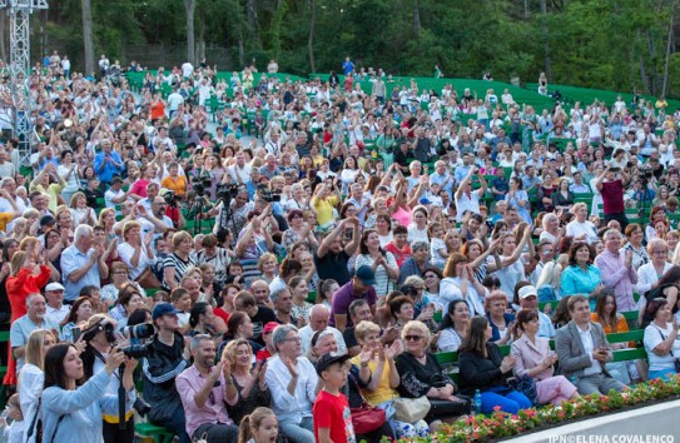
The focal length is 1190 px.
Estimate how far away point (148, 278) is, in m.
12.83
